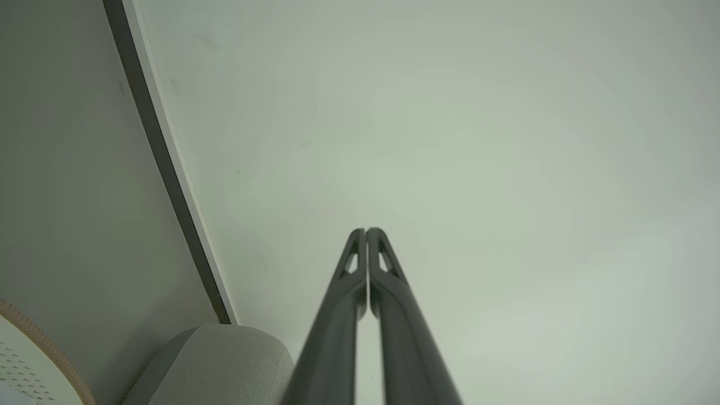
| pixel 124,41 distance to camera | 20 in. |
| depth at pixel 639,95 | 21 in. |
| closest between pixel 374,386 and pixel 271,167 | Pixel 271,167. |
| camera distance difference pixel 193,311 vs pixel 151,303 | 7 in. |
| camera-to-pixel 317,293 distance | 34 in. |
